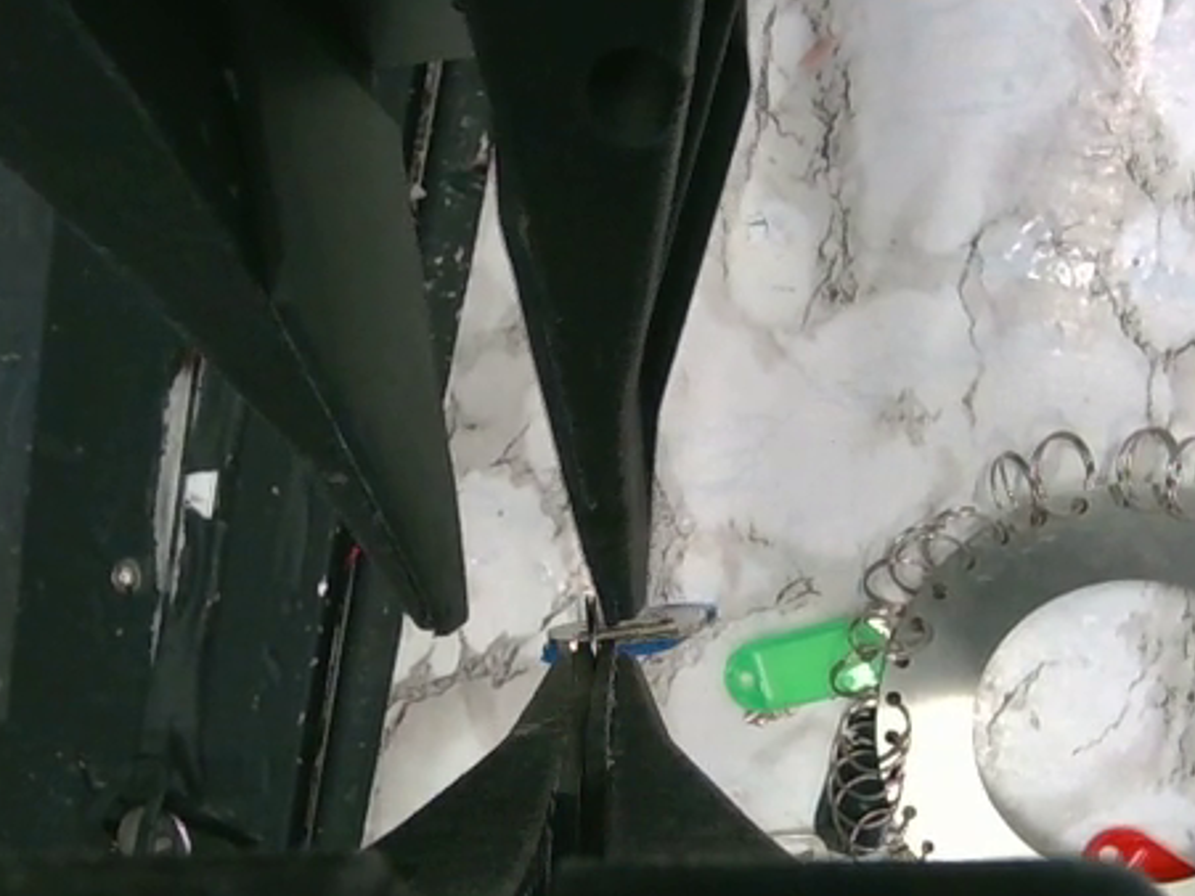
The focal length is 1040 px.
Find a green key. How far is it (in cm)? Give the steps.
Position in the image: (796, 669)
Edge pixels: (724, 684), (887, 647)
Size in the image = sqrt((887 - 724)^2 + (684 - 647)^2) = 167 px
True size ≈ 5.0 cm
Depth = focal length * true size / size in the image = 1040 * 5.0 / 167 = 31.1 cm
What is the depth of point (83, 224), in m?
0.094
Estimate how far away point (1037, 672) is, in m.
0.300
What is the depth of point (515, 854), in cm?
7.9
